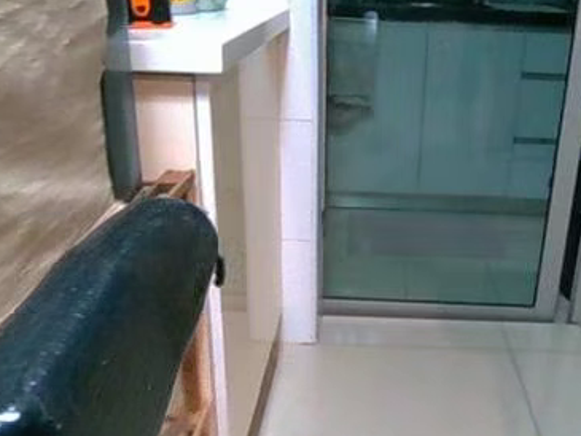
Query: The spot at pixel (308, 155) and the spot at pixel (48, 207): which is further from the camera?
Result: The spot at pixel (308, 155)
Query: The spot at pixel (164, 171) and the spot at pixel (34, 73): which is further from the camera?
Result: The spot at pixel (164, 171)
Query: The spot at pixel (185, 249) and the spot at pixel (40, 217): which is further from the camera?
Result: The spot at pixel (40, 217)
Query: What's the length of the vector from the spot at pixel (144, 317) to the spot at pixel (40, 217) in centimeters? A rough figure will do. Spell it out.
Result: Forty-four centimetres
Query: The spot at pixel (144, 317) is how far from the camera in centimeters? A rough figure will do. Spell it out.
Result: Eight centimetres
Query: how far away is the spot at pixel (308, 155) from the spot at pixel (48, 207)
Use centimeters. A rough figure will do. Spell it out.
Result: Eighty centimetres
